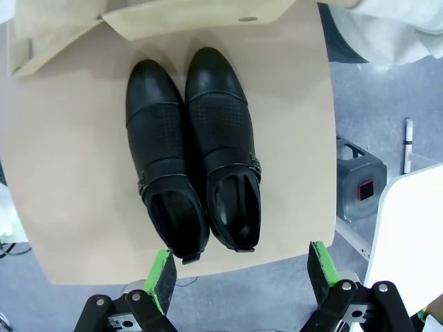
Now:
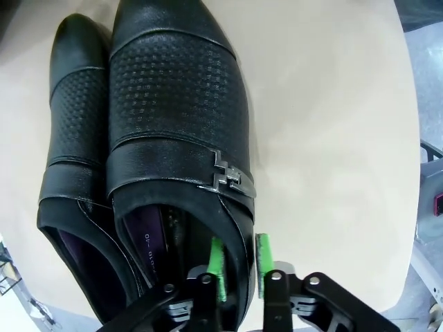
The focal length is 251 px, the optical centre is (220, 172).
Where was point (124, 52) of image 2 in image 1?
[199, 100]
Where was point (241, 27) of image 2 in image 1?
[249, 86]
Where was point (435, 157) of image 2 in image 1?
[359, 154]
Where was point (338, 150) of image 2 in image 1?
[292, 152]
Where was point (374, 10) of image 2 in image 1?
[318, 79]
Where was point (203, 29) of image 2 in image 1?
[238, 92]
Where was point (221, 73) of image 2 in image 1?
[246, 116]
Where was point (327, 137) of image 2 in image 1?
[287, 146]
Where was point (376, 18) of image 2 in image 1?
[318, 83]
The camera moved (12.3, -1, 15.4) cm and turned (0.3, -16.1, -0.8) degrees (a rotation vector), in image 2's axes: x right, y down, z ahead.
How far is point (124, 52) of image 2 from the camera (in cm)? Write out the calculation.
Match in image 1: (199, 100)
Lens distortion: too large to triangulate
Estimated depth ≈ 14.0 cm
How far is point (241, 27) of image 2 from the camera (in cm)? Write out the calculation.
Match in image 1: (249, 86)
Lens distortion: too large to triangulate
Estimated depth ≈ 17.0 cm
